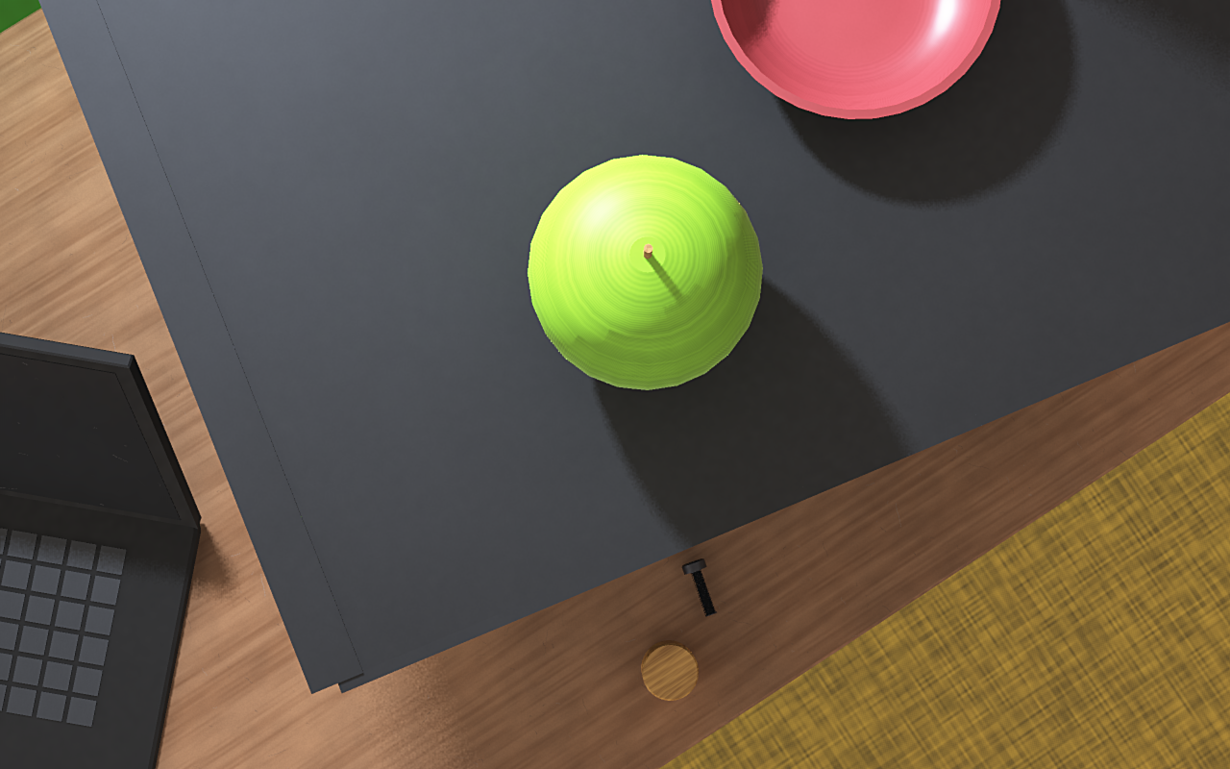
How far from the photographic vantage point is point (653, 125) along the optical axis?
1.696 feet

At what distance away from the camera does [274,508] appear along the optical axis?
0.51 m

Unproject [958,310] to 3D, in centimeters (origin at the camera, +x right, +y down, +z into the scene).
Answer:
(11.2, -2.4, 51.2)

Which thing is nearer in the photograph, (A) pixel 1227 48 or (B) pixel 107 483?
(A) pixel 1227 48

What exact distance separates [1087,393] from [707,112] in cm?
57.0

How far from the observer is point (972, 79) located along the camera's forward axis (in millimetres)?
519

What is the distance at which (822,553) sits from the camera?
39.33 inches

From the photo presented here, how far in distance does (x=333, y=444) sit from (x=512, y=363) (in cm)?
6.3

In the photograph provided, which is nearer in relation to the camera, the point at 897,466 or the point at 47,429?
the point at 47,429

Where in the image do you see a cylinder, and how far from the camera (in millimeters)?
(669, 670), 965 millimeters

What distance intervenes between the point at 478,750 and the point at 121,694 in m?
0.23

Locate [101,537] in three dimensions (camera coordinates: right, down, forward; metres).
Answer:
(-0.323, 0.096, 0.987)

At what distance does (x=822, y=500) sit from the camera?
3.287 ft

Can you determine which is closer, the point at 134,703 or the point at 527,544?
the point at 527,544

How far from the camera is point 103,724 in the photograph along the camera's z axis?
97.7 cm

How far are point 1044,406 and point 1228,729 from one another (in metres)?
0.78

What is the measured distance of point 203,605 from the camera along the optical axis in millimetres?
995

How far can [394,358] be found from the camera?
510 mm
